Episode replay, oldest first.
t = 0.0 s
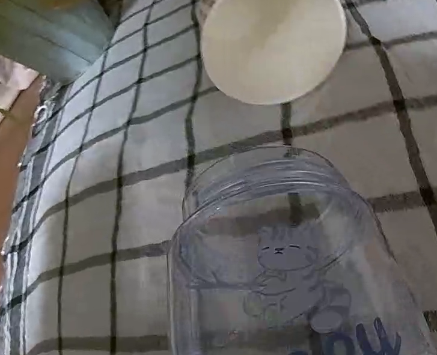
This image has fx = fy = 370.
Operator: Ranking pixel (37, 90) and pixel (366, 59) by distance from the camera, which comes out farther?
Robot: pixel (37, 90)
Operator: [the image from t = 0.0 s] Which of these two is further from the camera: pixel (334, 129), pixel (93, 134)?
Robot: pixel (93, 134)
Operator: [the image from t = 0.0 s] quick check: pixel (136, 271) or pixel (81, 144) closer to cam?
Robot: pixel (136, 271)
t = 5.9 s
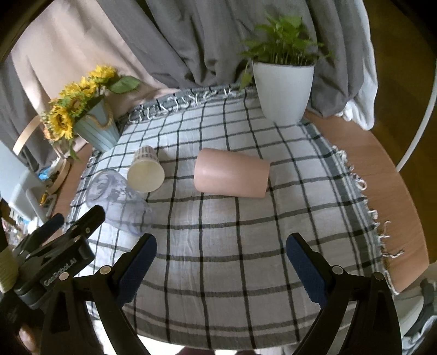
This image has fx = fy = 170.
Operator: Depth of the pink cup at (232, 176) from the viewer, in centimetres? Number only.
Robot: 23.7
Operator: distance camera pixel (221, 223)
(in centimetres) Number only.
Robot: 25.6
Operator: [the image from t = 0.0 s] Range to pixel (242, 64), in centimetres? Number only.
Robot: 18.0
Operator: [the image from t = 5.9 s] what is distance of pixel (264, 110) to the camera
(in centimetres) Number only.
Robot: 37.9
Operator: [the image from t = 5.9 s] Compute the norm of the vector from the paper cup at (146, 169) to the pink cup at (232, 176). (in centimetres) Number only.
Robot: 16.1
